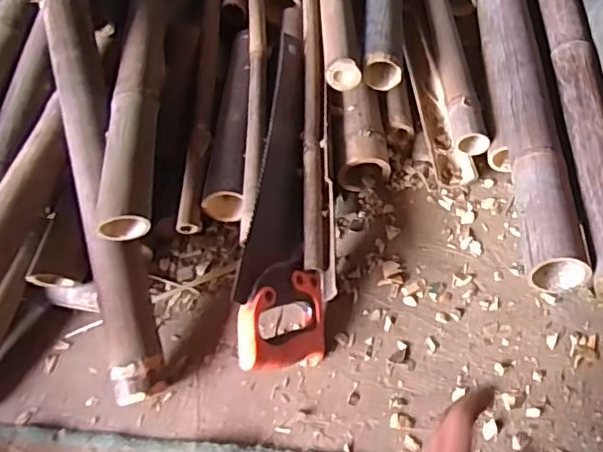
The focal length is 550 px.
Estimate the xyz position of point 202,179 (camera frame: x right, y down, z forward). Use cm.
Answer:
(-12.5, -6.8, 79.0)

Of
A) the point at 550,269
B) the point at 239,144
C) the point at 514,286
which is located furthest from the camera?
the point at 239,144

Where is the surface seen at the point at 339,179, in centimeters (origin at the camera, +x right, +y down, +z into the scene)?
(5.7, -6.7, 79.5)

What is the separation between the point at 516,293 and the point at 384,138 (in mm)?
292

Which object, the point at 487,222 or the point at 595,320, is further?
the point at 487,222

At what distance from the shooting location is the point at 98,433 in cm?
74.4

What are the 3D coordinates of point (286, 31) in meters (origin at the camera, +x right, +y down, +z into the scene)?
(-0.024, -0.326, 0.909)

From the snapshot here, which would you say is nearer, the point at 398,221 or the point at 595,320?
the point at 595,320

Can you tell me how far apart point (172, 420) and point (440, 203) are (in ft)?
1.381

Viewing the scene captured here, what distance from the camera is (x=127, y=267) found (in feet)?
2.358

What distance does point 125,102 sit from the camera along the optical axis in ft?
2.498

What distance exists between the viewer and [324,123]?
80.8 cm

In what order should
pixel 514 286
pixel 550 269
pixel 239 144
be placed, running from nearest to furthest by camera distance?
pixel 550 269 < pixel 514 286 < pixel 239 144

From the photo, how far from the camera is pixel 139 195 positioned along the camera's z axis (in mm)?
703

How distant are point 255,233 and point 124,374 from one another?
20.1cm

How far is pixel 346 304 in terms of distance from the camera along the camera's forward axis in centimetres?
74.5

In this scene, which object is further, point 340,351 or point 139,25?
point 139,25

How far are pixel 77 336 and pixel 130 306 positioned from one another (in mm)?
136

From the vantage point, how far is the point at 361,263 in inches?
30.28

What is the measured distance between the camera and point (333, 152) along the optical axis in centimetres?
79.6

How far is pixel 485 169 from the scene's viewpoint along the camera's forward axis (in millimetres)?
792

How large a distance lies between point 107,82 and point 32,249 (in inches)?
8.89

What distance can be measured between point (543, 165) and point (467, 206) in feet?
0.542
